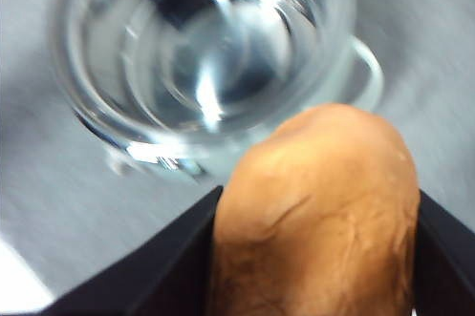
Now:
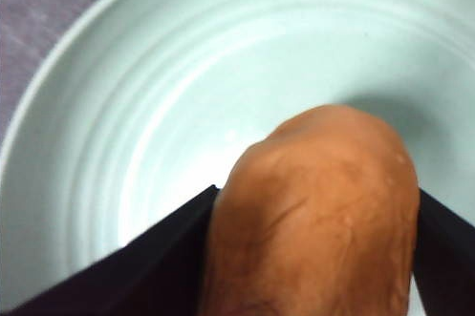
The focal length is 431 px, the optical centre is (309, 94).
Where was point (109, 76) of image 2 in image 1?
hidden
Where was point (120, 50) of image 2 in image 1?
hidden
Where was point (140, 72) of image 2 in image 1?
hidden
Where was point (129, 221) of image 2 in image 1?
hidden
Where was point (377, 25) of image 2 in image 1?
hidden
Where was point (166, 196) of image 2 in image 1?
hidden
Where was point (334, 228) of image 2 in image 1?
moved
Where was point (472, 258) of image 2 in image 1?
on the gripper
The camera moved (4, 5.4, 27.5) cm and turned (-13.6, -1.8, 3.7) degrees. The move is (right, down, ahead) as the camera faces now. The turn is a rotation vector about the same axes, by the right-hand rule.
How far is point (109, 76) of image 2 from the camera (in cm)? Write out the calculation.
Same point in image 1: hidden, so can't triangulate
Estimated depth ≈ 14.4 cm
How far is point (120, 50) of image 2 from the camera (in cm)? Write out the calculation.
Same point in image 1: hidden, so can't triangulate
Estimated depth ≈ 14.2 cm
